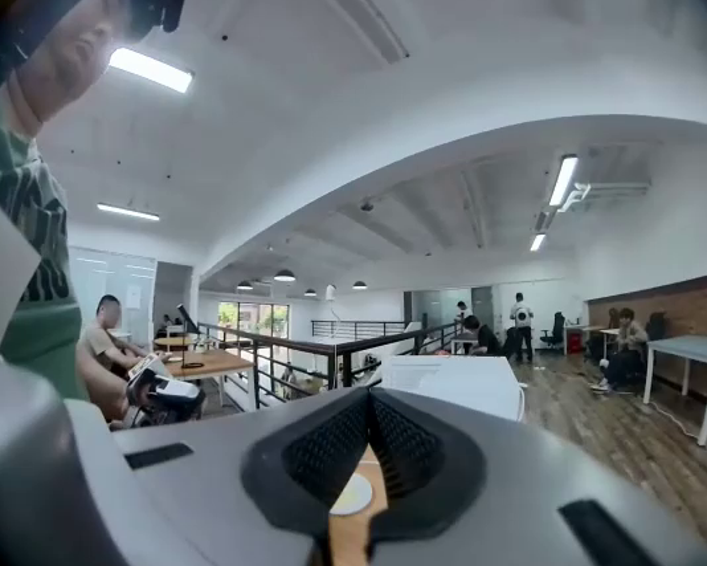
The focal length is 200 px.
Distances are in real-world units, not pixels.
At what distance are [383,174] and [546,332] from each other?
21.134ft

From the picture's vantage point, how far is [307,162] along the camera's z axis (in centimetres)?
188.0

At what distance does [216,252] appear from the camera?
3.671 m

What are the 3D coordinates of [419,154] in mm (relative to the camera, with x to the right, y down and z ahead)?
(377, -778, 1052)

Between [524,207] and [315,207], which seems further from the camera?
[524,207]

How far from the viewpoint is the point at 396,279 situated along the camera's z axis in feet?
24.759

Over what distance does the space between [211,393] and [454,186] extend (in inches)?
214.83

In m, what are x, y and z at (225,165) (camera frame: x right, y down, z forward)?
(-2.263, -2.066, 2.975)

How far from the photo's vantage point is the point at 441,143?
37.36 inches

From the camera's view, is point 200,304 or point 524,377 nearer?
point 524,377

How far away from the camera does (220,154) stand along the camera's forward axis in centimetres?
272.0

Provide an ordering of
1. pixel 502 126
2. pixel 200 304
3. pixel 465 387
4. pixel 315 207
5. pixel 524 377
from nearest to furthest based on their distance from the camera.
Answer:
pixel 465 387 < pixel 502 126 < pixel 315 207 < pixel 524 377 < pixel 200 304

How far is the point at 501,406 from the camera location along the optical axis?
41.6 centimetres

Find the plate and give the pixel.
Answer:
[351, 493]

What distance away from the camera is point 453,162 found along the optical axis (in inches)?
42.24

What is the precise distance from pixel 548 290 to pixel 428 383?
6700mm

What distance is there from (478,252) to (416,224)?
261.7 cm

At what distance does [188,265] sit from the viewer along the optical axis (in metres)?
4.316
